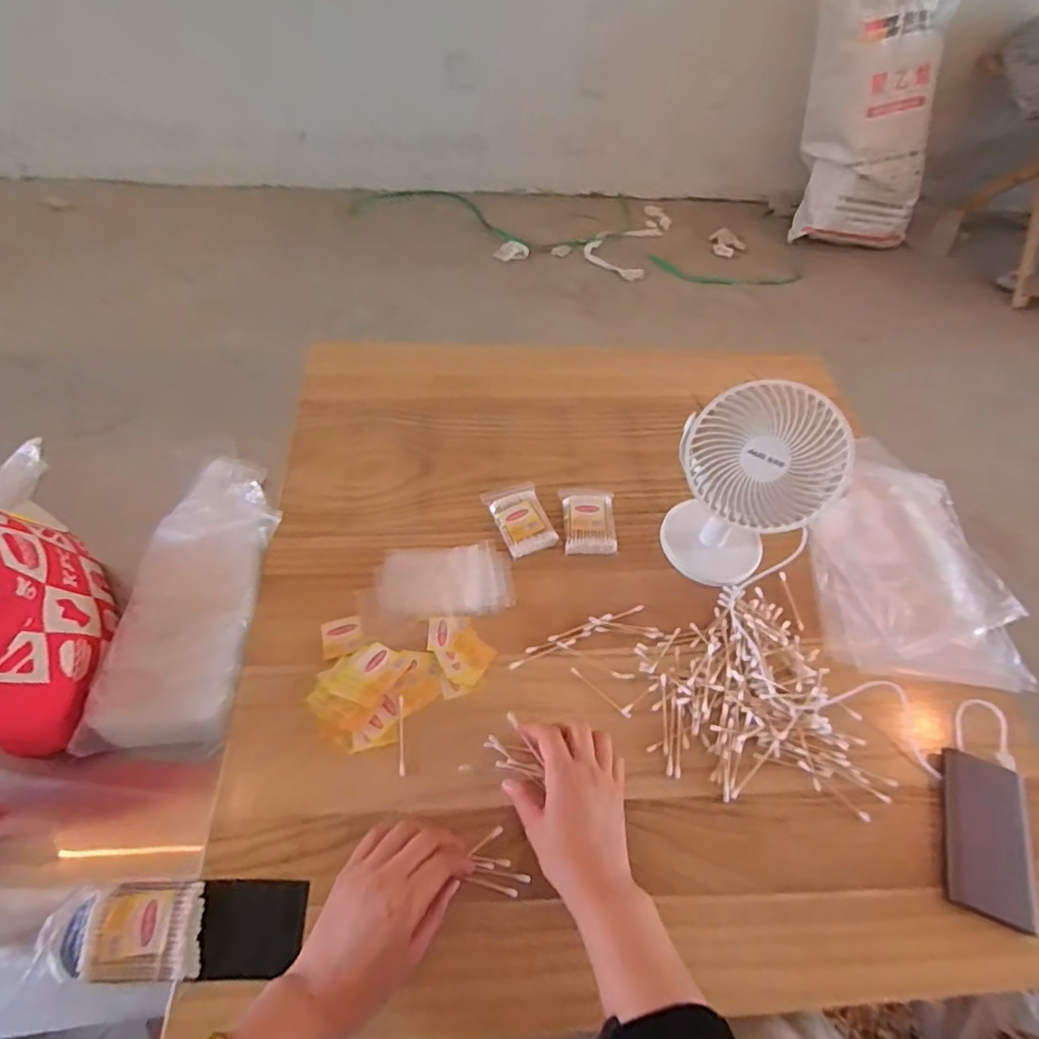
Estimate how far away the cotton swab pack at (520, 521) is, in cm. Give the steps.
Endpoints: (506, 489), (536, 552)
Actual size ≈ 8.2 cm
Size in the image = √((536 − 506)² + (552 − 489)²) = 70 px
Focal length ≈ 580 px
Distance from the camera = focal length × actual size ÷ size in the image = 580 × 8.2 ÷ 70 = 67.9 cm
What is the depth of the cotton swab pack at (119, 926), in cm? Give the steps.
Endpoints: (38, 935), (200, 932)
Actual size ≈ 12.2 cm
Size in the image = √((200 − 38)² + (935 − 932)²) = 162 px
Distance from the camera = focal length × actual size ÷ size in the image = 580 × 12.2 ÷ 162 = 43.7 cm
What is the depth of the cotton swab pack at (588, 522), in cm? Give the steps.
Endpoints: (588, 490), (588, 555)
Actual size ≈ 7.6 cm
Size in the image = 555 − 490 = 65 px
Distance from the camera = focal length × actual size ÷ size in the image = 580 × 7.6 ÷ 65 = 67.8 cm
